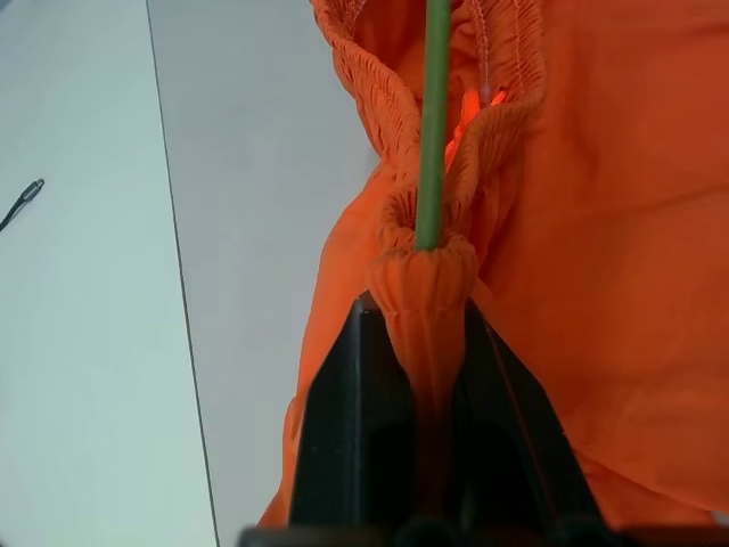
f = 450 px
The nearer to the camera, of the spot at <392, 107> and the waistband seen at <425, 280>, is the waistband seen at <425, 280>.
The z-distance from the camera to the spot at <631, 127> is 18.3 centimeters.
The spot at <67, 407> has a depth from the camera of 33.4 centimeters.
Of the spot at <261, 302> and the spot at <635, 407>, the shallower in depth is the spot at <635, 407>.
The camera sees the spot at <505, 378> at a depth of 6.5 centimeters.
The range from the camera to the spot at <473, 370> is 6.5 centimeters.
